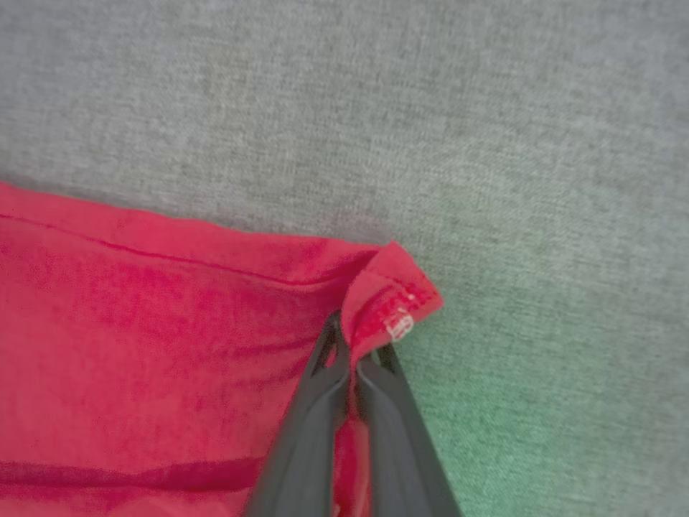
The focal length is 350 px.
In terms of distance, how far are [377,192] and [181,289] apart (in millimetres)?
57

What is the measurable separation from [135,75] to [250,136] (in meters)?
0.038

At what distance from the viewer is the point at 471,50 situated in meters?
0.095

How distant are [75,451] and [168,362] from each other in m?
0.038

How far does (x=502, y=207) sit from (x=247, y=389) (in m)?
0.083

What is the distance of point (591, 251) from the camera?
0.094 metres

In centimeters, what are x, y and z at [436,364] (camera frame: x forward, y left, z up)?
(9.6, -2.4, -2.8)

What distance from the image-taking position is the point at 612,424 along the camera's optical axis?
0.310ft

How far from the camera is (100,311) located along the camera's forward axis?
9.4cm

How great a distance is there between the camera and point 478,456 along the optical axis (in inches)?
3.79

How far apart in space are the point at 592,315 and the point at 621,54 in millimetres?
71

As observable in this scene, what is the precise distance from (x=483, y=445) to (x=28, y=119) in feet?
0.519

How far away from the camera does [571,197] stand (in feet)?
0.307

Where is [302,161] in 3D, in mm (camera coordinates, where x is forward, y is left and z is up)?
(96, 11, 26)

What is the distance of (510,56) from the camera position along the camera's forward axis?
9.4 centimetres

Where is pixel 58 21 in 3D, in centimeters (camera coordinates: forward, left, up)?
(9.9, 8.3, 6.9)

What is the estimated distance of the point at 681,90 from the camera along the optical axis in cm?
9.3

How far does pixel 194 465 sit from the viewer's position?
0.095m
